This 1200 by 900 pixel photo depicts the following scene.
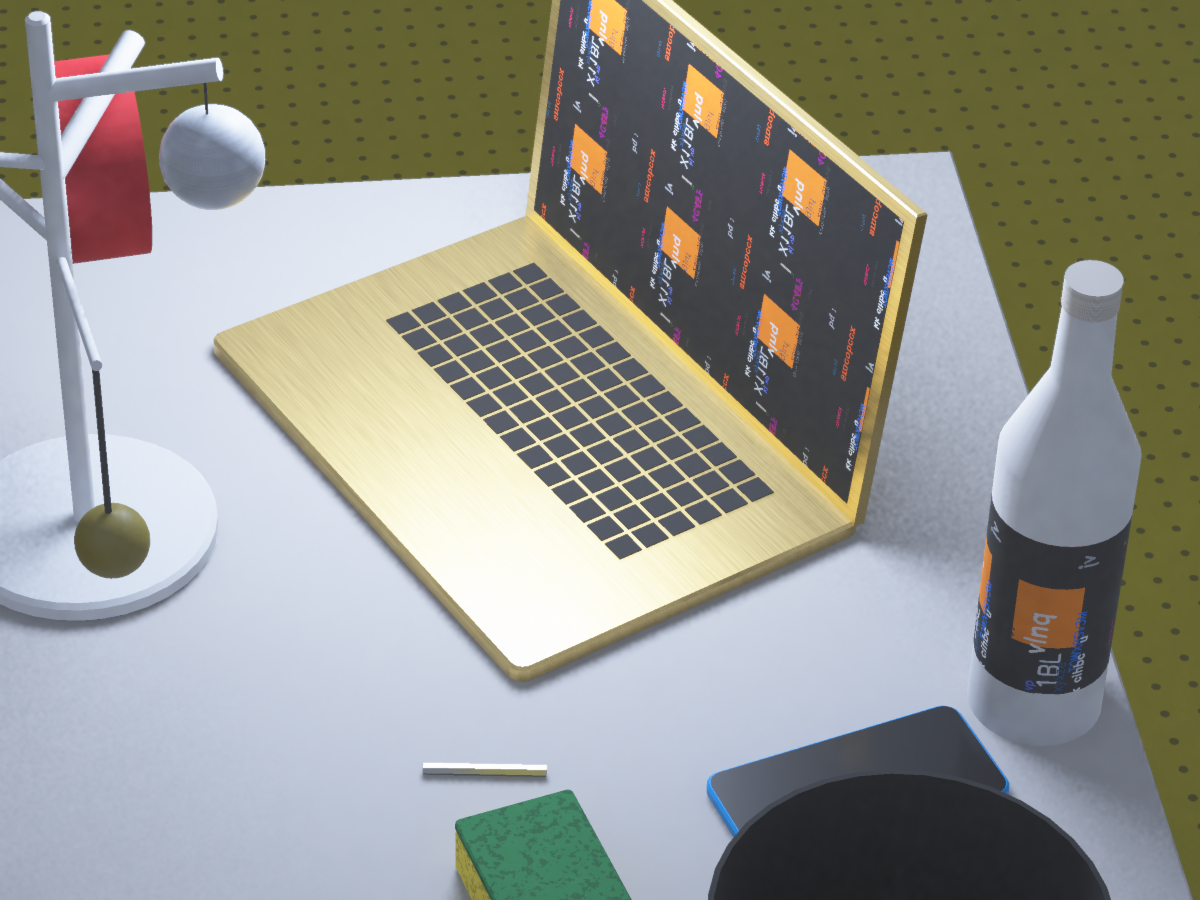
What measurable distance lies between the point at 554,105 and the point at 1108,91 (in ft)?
6.425

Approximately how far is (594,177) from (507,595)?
324 mm

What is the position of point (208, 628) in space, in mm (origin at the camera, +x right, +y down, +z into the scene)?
(-224, 102, 2059)

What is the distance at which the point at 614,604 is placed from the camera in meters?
2.065

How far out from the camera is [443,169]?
398.5 cm

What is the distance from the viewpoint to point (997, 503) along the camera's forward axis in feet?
6.305

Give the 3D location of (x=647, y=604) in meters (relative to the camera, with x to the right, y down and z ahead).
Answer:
(0.027, 0.089, 2.065)

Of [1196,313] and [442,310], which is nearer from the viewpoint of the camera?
[442,310]

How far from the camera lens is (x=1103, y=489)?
74.13 inches

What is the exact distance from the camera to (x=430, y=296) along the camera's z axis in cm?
227.7

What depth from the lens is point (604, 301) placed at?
227.7 cm

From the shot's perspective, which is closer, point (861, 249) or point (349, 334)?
point (861, 249)

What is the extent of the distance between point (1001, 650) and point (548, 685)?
0.258 metres

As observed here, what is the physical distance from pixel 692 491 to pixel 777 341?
0.337 ft

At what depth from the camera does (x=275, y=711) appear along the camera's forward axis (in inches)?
79.12

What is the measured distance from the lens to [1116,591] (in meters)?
1.951

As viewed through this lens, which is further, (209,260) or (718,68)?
(209,260)

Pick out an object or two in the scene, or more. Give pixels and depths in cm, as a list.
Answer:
- ball (212, 157): 190.3 cm
- bottle (1058, 532): 189.9 cm
